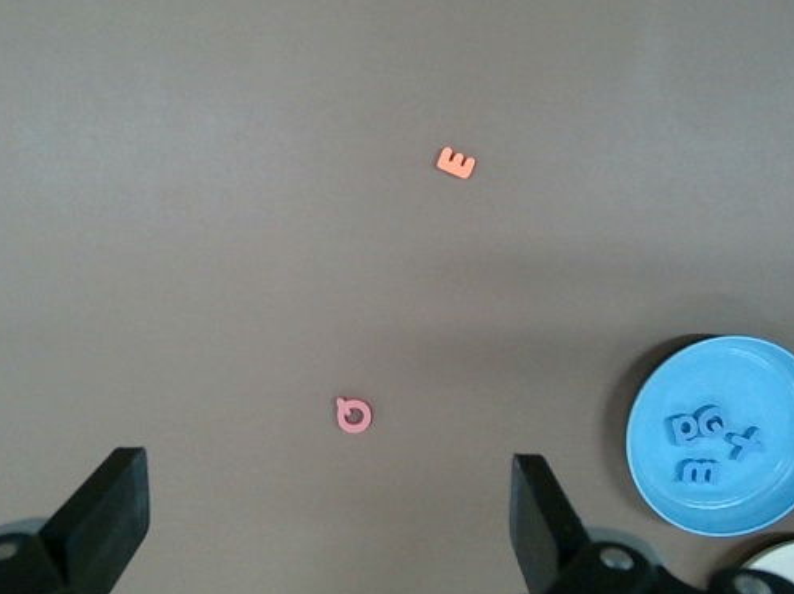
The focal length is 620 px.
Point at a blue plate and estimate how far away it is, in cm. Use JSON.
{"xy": [727, 427], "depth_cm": 60.4}
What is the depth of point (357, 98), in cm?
57.6
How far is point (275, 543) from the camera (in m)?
0.610
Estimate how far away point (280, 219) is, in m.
0.583
